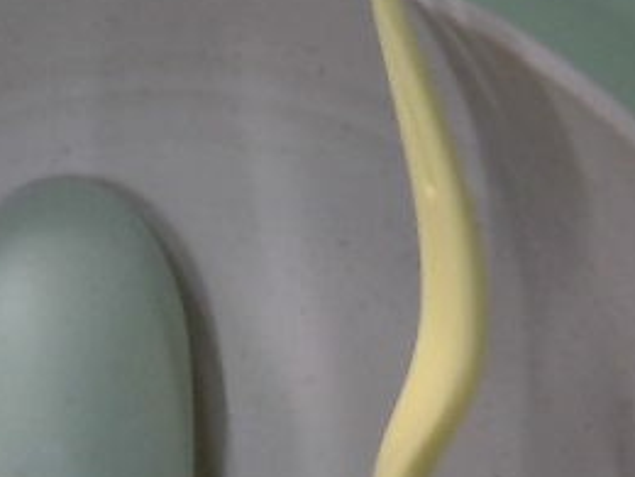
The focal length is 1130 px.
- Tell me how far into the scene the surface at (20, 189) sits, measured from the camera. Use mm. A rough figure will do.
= 172
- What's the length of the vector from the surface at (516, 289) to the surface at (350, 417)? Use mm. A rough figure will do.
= 31
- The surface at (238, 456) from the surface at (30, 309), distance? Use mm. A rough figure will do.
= 39
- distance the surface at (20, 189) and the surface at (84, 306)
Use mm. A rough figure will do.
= 23
